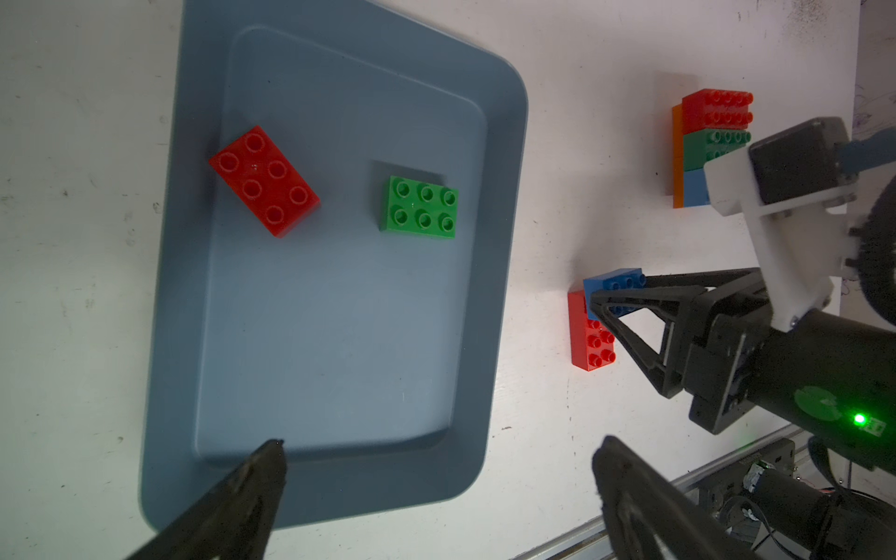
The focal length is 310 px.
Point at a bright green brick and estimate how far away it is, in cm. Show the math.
Location: (421, 208)
Endpoints: (383, 203), (457, 211)
Apparent span = sqrt((457 - 383)^2 + (211 - 203)^2) = 74 px
Real span ≈ 4.9 cm
Depth = focal length * real span / apparent span = 310 * 4.9 / 74 = 20.5 cm
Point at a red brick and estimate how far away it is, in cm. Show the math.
Location: (264, 180)
Endpoints: (242, 201), (288, 162)
Apparent span = sqrt((288 - 242)^2 + (201 - 162)^2) = 60 px
Real span ≈ 3.1 cm
Depth = focal length * real span / apparent span = 310 * 3.1 / 60 = 16.0 cm
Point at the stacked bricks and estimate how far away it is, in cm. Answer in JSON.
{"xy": [703, 150], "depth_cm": 28.6}
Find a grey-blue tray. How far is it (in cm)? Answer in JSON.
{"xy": [339, 339], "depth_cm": 21.2}
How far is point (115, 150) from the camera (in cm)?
16.4
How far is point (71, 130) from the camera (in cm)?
15.7
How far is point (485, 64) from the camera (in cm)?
20.1
